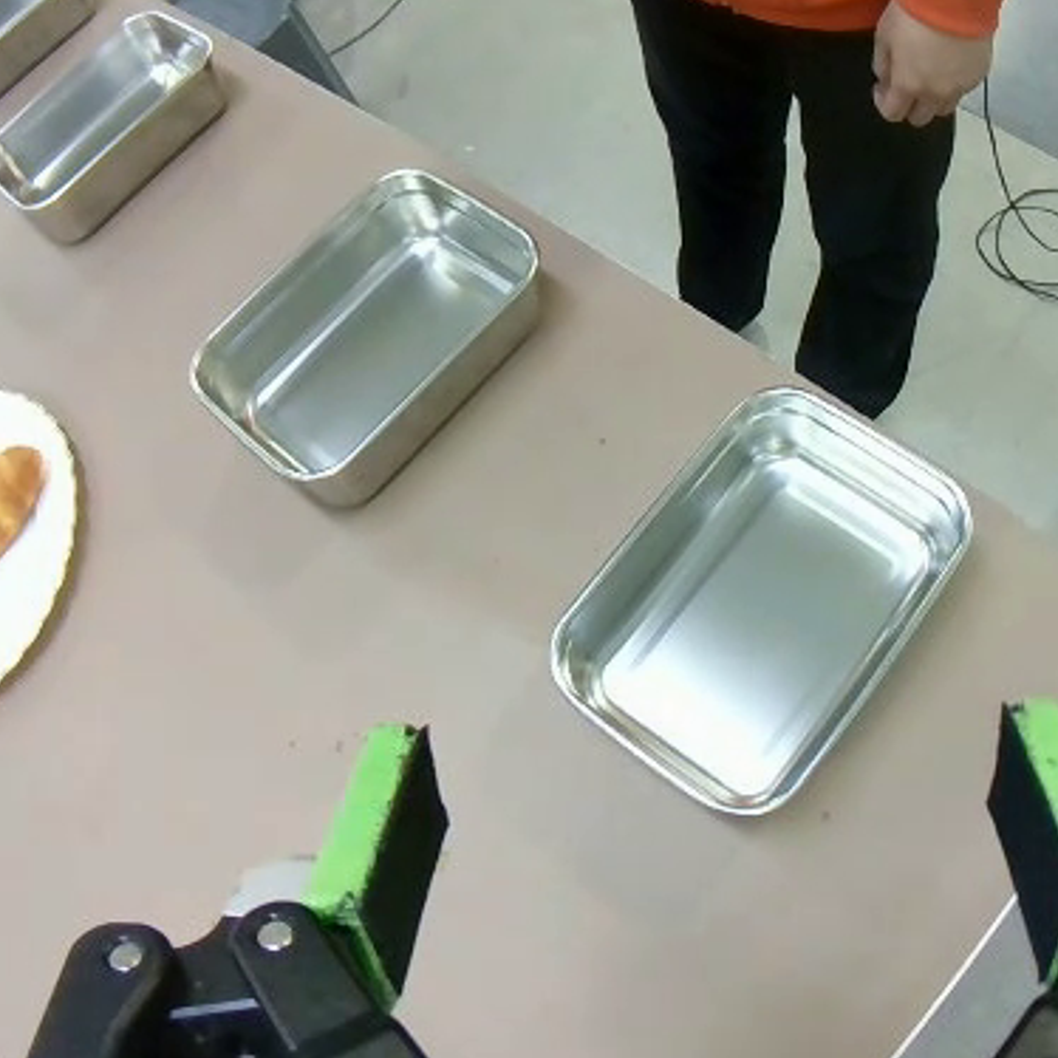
Operator: Tell me if the container at column 394, row 312 would slide into a 300 mm opening without touching the sides.
Robot: yes
Operator: Say the depth of the container at column 394, row 312. [millimetres] Reply in plain English.
Robot: About 593 mm.
